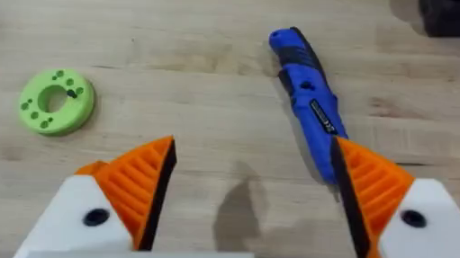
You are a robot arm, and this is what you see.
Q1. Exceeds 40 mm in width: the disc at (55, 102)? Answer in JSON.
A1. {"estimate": true}

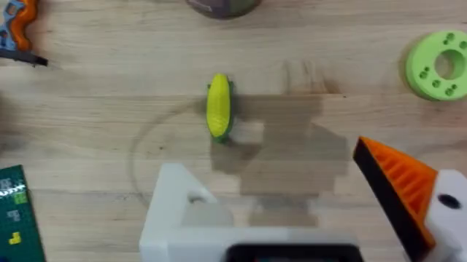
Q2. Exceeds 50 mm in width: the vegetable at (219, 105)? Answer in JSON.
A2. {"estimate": false}

